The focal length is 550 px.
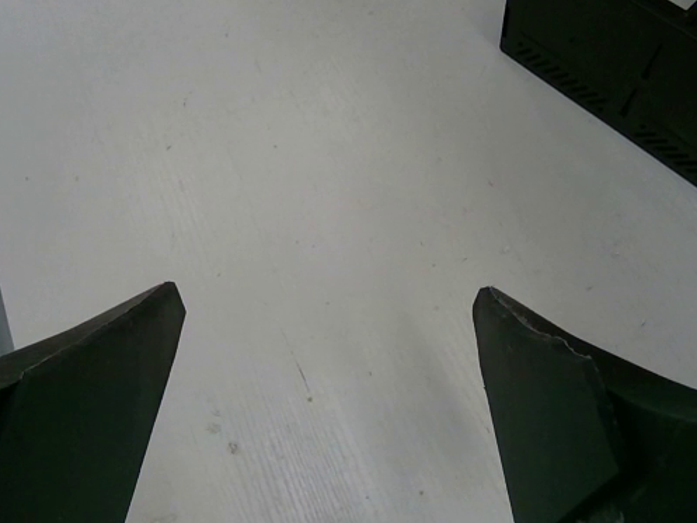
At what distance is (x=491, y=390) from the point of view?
0.451 ft

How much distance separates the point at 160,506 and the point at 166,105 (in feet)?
0.80

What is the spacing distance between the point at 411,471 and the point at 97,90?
320 mm

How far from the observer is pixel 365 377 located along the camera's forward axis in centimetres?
29.4

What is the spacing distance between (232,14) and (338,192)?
0.16 meters

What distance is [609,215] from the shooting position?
0.968 feet

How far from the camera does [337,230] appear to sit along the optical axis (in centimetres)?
31.8

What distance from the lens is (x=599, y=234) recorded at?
0.29 m

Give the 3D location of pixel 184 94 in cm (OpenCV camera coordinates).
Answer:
(-11.0, -11.2, 36.2)

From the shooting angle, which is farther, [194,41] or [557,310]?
[194,41]

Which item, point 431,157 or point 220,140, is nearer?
point 431,157

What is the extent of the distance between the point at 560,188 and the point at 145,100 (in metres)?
0.27

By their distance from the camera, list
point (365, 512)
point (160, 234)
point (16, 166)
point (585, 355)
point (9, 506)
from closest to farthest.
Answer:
point (9, 506) → point (585, 355) → point (365, 512) → point (160, 234) → point (16, 166)

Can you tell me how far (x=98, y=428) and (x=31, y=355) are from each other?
1.9 centimetres

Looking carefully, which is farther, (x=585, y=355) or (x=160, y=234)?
(x=160, y=234)

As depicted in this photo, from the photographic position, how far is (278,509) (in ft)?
0.93

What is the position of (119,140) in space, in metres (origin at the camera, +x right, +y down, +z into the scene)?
(-0.152, -0.080, 0.361)

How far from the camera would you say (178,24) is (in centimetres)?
37.9

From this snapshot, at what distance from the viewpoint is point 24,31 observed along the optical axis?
1.320 feet

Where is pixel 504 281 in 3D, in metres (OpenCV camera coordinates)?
(0.084, 0.010, 0.295)

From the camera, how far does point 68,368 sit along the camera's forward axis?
0.302 ft

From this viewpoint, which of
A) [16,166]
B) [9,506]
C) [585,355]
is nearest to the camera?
[9,506]

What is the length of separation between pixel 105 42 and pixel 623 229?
363 mm
